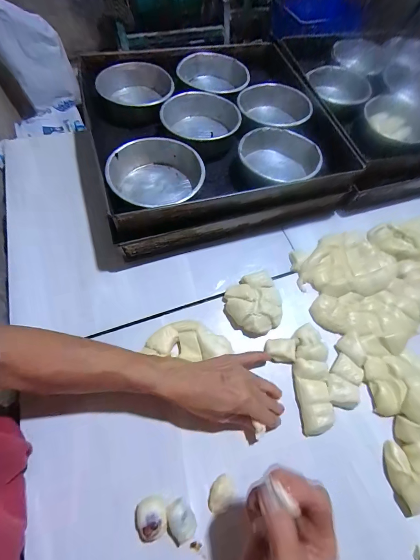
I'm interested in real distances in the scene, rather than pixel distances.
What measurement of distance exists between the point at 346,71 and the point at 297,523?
88.0 cm

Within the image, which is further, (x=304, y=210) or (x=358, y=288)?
(x=304, y=210)

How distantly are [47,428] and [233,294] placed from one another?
1.056ft

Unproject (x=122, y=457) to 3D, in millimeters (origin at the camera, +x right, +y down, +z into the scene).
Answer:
(-121, 246, 400)

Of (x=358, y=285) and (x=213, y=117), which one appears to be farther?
(x=213, y=117)

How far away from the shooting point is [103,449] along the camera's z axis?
39.9 cm

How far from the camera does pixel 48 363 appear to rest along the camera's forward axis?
31.7 cm

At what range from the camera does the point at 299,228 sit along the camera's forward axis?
54.9cm

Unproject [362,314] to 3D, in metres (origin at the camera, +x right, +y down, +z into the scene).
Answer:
(0.261, 0.057, 0.456)

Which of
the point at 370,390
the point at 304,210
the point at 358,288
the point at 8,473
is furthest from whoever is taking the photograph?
the point at 304,210

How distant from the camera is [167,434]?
42.1 centimetres

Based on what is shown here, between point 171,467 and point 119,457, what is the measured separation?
74 millimetres

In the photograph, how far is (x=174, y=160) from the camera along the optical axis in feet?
1.697

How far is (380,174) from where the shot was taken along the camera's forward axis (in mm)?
525

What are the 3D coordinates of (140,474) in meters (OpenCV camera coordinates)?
(-0.094, 0.265, 0.394)

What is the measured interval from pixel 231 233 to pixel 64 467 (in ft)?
1.414

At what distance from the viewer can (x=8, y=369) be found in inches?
11.95

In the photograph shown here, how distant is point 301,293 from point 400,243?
22.8 centimetres

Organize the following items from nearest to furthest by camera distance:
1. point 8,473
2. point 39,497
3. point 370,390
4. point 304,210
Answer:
point 8,473
point 39,497
point 370,390
point 304,210

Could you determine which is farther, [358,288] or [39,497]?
[358,288]

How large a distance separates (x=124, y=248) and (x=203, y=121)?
354 millimetres

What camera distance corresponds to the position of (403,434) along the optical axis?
1.253 feet

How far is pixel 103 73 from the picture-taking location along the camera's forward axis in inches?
22.24
